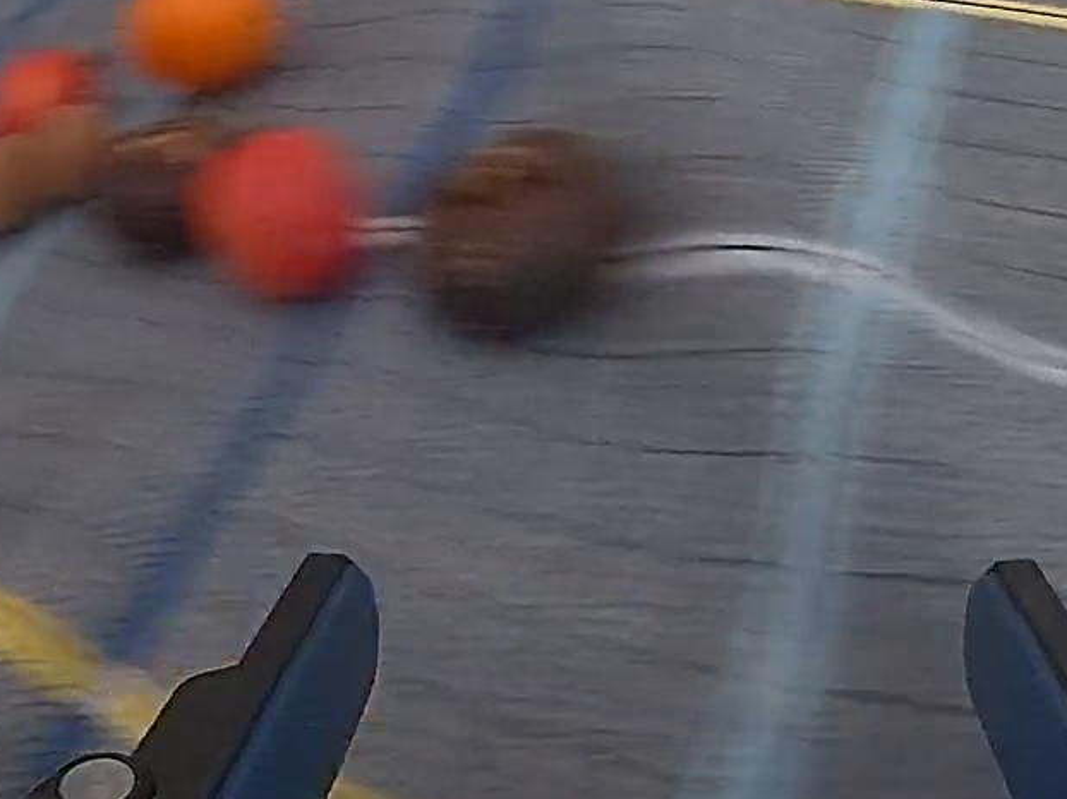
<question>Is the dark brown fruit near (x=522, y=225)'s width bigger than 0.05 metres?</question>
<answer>no</answer>
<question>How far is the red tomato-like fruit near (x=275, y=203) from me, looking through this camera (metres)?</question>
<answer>approximately 0.195 metres</answer>
